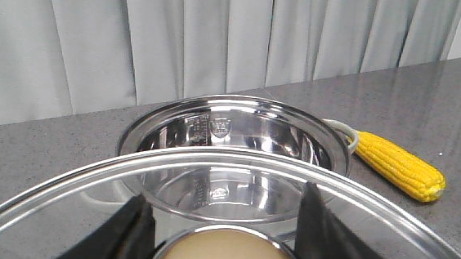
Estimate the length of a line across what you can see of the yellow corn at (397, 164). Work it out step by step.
Real size ≈ 4.8 cm
Edges: (389, 180), (406, 151)
Apparent size = √((406 - 389)² + (180 - 151)²) = 34 px
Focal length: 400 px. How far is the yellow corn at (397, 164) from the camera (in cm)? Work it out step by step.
Distance from the camera = focal length · real size / apparent size = 400 · 4.8 / 34 = 56.5 cm
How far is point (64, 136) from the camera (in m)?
0.671
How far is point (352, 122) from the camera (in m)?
0.757
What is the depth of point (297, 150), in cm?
46.8
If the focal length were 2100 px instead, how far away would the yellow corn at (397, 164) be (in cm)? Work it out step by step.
Distance from the camera = focal length · real size / apparent size = 2100 · 4.8 / 34 = 296.5 cm
